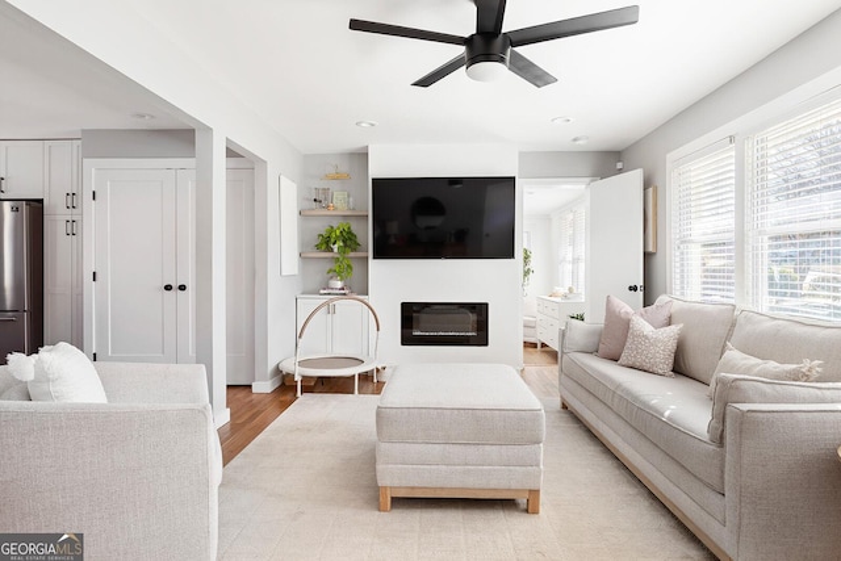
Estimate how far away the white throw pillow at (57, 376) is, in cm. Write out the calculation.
Edge pixels: (8, 372), (97, 372)
Physical span ~ 30.8 cm
Span in the image = 97 - 8 = 89 px
Focal length ~ 460 px
Distance = focal length * physical span / span in the image = 460 * 30.8 / 89 = 159.2 cm
